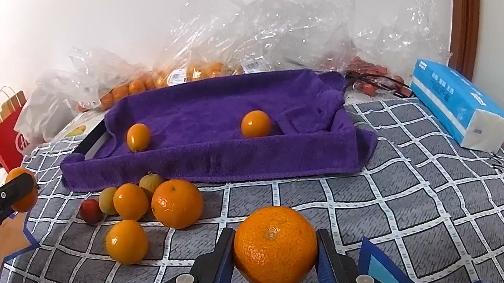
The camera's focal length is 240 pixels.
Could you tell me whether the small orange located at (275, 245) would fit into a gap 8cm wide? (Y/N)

Y

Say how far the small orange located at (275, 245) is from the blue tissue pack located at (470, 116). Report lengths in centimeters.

approx. 25.3cm

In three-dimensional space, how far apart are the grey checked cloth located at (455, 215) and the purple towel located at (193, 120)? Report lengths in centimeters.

approx. 32.1cm

